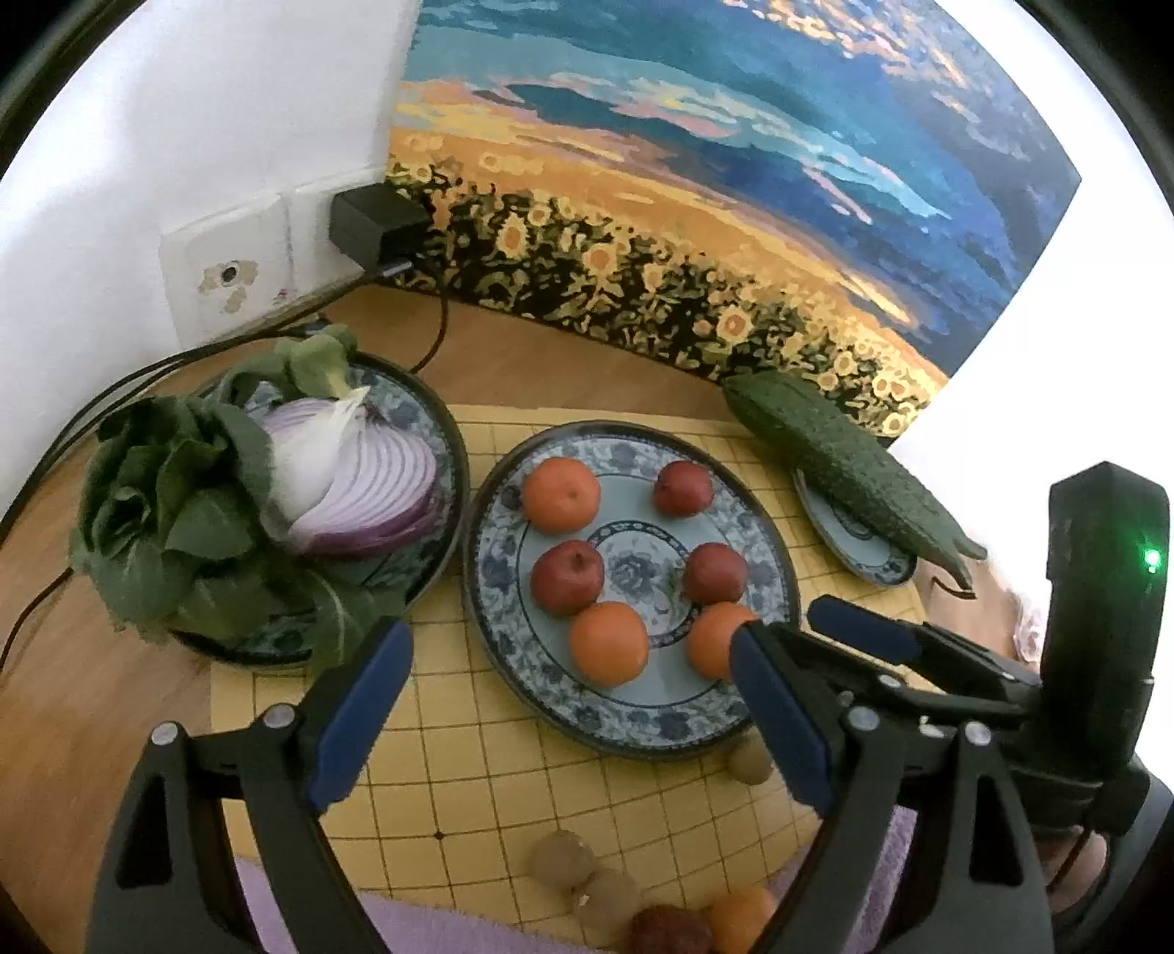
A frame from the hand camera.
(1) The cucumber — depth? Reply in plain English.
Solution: 25.7 centimeters or so.
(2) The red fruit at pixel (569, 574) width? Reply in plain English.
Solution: Looks like 3.2 centimeters.
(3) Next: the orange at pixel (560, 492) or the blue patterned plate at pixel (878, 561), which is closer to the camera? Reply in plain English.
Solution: It looks like the orange is nearer.
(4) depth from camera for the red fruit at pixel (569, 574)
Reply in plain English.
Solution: That's 17.5 centimeters.
